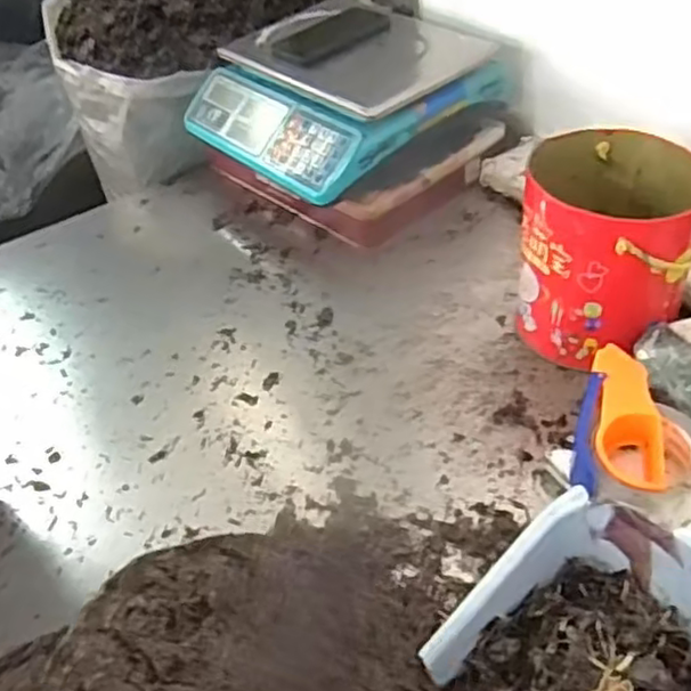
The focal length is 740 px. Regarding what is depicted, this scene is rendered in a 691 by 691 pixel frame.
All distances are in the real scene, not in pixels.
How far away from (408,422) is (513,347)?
0.159 meters

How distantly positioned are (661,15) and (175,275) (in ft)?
2.305

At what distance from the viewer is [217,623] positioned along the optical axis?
1.033 ft

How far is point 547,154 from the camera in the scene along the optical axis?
805 millimetres

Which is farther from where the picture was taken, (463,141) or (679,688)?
(463,141)

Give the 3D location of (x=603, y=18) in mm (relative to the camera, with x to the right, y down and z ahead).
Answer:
(343, -434, 1007)

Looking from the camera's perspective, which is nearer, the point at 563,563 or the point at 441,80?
the point at 563,563

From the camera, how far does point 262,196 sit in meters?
1.110

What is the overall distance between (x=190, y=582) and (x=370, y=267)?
69.4 cm

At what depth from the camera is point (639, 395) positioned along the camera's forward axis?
0.636m

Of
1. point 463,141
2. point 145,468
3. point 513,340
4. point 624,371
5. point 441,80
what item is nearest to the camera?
point 624,371

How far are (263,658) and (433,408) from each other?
0.465m

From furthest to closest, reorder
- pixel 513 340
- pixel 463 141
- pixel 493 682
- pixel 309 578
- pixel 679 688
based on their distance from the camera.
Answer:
1. pixel 463 141
2. pixel 513 340
3. pixel 493 682
4. pixel 679 688
5. pixel 309 578

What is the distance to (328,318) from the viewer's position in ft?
2.941

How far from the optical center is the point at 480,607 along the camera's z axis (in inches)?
20.25

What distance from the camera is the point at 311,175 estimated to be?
948 millimetres

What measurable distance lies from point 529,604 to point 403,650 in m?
0.187

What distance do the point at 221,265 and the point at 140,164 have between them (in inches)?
11.65

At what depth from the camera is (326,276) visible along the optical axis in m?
0.961

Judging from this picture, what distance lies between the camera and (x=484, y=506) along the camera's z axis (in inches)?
26.21

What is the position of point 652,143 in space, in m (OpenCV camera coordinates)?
(0.313, -0.206, 0.767)

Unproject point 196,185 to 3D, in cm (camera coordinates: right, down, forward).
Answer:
(-23.5, -25.3, 118.3)

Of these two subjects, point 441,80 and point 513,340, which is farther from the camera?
point 441,80
